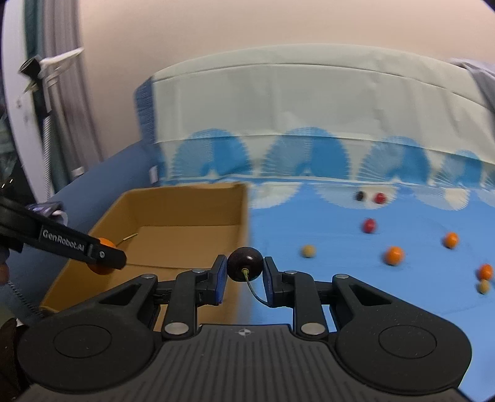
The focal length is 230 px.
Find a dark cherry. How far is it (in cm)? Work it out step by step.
Pixel: (245, 263)
Edges: (245, 246), (245, 281)
Size in the image = 281 − 246 = 35 px
Physical size ≈ 2.1 cm
Distance from the camera = focal length × physical size / size in the image = 230 × 2.1 / 35 = 13.8 cm
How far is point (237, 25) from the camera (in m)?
0.638
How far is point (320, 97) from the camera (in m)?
0.590
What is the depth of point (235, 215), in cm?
49.6
